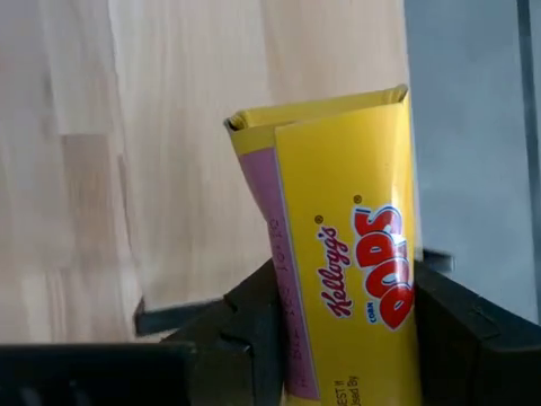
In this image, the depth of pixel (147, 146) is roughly 8.8 inches.
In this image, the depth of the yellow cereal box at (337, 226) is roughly 2.8 inches.
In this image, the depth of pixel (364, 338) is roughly 2.9 inches.
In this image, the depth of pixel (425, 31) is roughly 54.2 inches.
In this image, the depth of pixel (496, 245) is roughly 58.7 inches.
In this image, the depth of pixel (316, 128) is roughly 2.8 inches.
